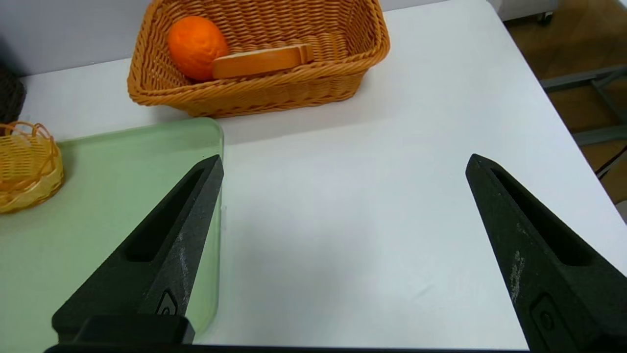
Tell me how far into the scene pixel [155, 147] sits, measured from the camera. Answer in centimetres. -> Depth: 42.5 centimetres.
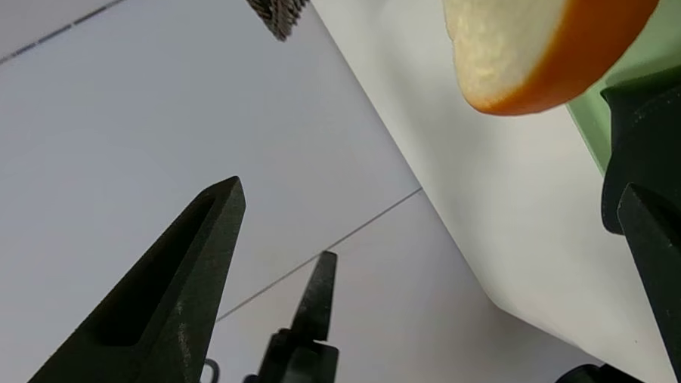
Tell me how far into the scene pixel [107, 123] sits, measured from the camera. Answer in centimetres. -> Depth: 64.9 centimetres.
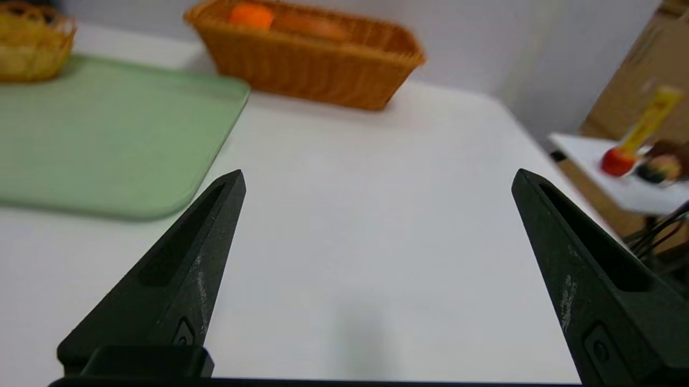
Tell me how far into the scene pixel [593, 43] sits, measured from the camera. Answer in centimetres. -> Depth: 123.8 centimetres.
